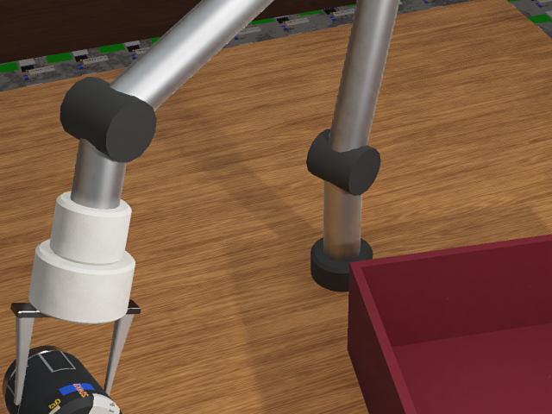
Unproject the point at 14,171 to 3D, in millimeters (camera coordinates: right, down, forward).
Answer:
(-341, -47, 1374)

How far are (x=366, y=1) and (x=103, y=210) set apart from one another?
1.129ft

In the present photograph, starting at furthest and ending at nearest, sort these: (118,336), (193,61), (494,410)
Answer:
(494,410) > (118,336) > (193,61)

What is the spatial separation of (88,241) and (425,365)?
1.333 ft

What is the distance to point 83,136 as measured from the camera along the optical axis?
841 mm

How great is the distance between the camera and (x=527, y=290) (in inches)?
42.86

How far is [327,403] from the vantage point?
104.8cm

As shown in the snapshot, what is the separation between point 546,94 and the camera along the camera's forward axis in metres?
1.493

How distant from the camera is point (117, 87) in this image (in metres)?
0.842

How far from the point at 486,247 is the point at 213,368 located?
0.997 ft

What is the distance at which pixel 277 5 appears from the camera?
3375mm

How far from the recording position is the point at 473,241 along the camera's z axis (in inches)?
48.85

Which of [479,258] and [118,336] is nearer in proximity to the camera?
[118,336]

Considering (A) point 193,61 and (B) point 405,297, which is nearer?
(A) point 193,61

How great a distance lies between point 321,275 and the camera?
116.8 cm

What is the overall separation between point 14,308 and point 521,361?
1.705ft

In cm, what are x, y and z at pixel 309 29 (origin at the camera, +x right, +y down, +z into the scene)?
(10.5, -55.9, 332.8)

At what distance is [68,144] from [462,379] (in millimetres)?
642

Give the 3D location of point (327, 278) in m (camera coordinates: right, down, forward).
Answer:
(0.057, 0.079, 1.164)

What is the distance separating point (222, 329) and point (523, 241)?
0.329 m

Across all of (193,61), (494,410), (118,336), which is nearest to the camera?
(193,61)

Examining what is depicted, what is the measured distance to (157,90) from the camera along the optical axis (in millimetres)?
850
